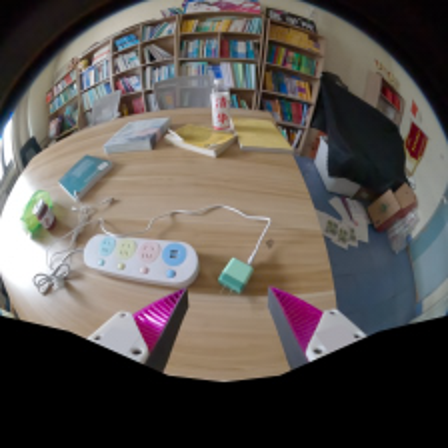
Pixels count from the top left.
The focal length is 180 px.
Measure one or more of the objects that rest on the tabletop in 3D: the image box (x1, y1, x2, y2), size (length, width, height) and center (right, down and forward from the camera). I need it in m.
1. green charger: [218, 258, 254, 294], [0.045, 0.041, 0.031], [0.019, 0.083, 0.267] m

